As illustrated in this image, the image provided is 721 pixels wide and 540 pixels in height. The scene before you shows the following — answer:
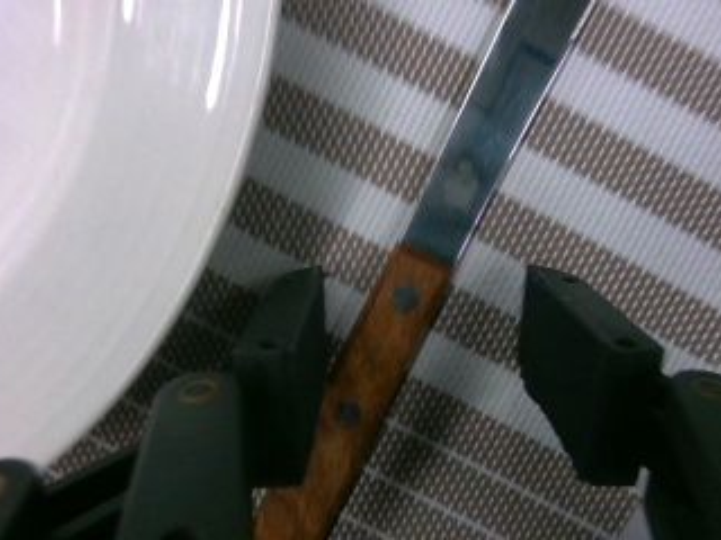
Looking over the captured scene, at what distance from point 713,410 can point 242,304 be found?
0.10 meters

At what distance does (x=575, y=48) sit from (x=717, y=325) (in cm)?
7.3

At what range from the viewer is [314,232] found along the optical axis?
12.0cm

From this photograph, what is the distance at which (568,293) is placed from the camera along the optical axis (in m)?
0.08

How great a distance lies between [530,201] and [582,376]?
0.170 feet

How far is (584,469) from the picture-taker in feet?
0.24

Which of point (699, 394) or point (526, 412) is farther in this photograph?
point (526, 412)

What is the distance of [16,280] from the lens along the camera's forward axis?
0.368ft

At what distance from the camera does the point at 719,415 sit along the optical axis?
58 mm

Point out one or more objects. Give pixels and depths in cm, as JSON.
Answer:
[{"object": "wooden handle", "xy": [370, 361], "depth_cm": 11.5}]

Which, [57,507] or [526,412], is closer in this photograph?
[57,507]

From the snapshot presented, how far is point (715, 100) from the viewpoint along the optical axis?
0.349 ft

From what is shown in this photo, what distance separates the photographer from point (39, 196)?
0.371 feet

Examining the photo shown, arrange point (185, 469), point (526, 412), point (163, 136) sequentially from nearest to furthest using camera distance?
1. point (185, 469)
2. point (163, 136)
3. point (526, 412)

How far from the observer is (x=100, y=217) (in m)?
0.10

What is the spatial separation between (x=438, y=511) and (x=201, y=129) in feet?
0.35

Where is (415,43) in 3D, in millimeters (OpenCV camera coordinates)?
(13, -53, 113)

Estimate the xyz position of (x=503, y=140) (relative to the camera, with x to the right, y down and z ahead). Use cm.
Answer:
(3.3, -2.9, 10.9)
